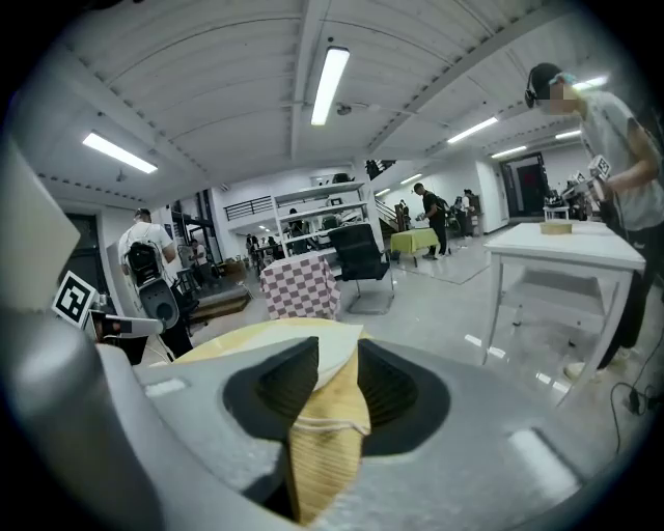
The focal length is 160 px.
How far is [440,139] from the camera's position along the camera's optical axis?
3101mm

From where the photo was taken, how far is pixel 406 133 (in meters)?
2.831

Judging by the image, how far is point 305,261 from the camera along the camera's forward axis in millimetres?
1479

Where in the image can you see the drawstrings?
(323, 426)

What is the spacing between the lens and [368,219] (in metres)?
3.524

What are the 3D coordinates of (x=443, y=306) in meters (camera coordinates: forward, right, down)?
(1.451, 1.146, 0.474)

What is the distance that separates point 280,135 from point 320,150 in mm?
1102

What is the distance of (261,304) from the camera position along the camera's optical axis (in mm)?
2760

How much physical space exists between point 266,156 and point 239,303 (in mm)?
3137

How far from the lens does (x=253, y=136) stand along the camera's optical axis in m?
2.116

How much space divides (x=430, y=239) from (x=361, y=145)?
9.007 ft

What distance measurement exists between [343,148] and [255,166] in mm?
2083

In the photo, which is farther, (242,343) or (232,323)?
(232,323)

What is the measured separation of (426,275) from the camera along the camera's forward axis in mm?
2375

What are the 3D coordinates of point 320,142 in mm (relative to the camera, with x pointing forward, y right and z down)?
(2862, -333, -2537)

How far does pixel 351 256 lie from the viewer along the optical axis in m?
1.681

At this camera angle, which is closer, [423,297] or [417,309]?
[417,309]

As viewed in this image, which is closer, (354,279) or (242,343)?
(242,343)
